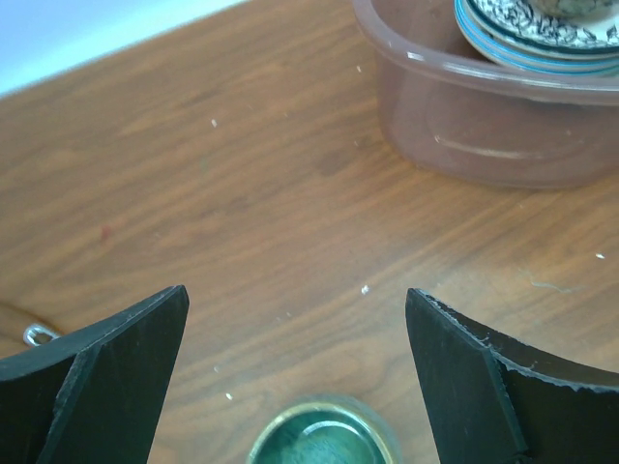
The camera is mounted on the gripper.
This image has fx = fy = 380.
Q1. Approach-axis distance from fingertips to the blue-patterned plate at (x=581, y=38), please.
Options: 0.20 m | 0.30 m
A1. 0.30 m

Q2. Exercise: find the lateral displacement from the fingertips to the blue-patterned plate at (x=581, y=38).
Options: 0.26 m right | 0.26 m left
A2. 0.26 m right

